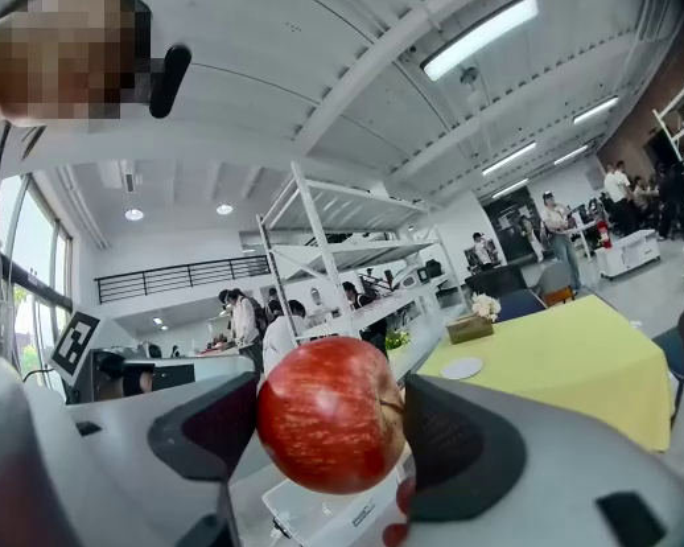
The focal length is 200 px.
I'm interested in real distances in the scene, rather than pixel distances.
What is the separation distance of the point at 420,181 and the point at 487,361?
4275 millimetres

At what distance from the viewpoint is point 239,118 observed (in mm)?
1448

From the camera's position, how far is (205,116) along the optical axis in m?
1.26

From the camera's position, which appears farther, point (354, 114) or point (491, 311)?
point (354, 114)

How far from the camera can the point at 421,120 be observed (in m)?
2.21

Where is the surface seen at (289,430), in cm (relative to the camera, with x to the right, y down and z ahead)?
(-2.0, 6.2, 6.5)

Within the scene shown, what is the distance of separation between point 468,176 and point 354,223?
158.07 inches

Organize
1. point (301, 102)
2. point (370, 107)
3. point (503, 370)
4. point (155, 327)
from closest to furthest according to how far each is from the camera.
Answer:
point (503, 370) → point (301, 102) → point (370, 107) → point (155, 327)

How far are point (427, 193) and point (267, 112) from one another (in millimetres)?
4338

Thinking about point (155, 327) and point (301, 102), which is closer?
point (301, 102)

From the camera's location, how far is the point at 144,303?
14.866 feet

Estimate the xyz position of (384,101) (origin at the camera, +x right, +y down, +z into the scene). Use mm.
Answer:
(491, -1872, 1785)

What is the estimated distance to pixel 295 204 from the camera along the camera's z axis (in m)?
1.31

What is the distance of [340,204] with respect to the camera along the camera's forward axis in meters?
1.54

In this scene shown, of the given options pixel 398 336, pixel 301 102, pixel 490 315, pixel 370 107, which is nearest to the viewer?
pixel 490 315

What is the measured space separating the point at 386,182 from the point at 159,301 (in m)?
7.14

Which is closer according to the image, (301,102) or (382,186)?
(301,102)

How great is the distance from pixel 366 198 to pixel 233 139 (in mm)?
1328

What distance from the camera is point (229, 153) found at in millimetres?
1547

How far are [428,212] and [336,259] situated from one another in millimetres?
1724

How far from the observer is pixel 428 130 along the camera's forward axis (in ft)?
7.99

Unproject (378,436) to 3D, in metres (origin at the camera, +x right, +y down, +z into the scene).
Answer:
(0.015, 0.064, 0.065)

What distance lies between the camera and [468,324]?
86.5 cm
